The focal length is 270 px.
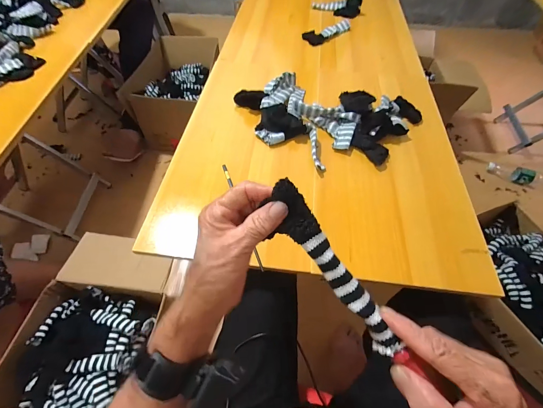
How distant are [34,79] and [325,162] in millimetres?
816

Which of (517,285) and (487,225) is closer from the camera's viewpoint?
(517,285)

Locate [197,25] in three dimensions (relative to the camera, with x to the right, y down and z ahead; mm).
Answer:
(-526, -1269, 1921)

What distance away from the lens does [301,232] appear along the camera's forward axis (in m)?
0.23

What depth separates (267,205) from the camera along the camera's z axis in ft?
0.78

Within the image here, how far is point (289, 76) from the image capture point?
2.274ft

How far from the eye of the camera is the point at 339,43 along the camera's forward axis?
2.804ft

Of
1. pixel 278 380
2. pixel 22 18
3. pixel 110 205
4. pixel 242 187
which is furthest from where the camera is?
pixel 110 205

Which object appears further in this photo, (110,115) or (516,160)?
(110,115)

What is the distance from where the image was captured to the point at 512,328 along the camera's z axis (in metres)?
0.68

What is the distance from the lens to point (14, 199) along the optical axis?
113.1 centimetres

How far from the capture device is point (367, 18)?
95.3 centimetres

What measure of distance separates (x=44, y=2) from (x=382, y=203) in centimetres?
129.8

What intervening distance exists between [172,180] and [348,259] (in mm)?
362

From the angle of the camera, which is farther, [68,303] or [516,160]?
[516,160]

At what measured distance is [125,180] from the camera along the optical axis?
1228 millimetres

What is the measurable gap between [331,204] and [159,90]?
95.8cm

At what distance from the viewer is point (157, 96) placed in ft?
3.63

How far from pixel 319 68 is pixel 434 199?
1.601 feet

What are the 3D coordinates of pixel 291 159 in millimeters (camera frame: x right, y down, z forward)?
(42, -96, 580)

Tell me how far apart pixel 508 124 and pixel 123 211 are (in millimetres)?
1855

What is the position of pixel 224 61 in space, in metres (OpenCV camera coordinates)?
(-0.138, -0.415, 0.786)

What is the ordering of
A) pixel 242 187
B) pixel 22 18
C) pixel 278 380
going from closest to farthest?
pixel 242 187 < pixel 278 380 < pixel 22 18
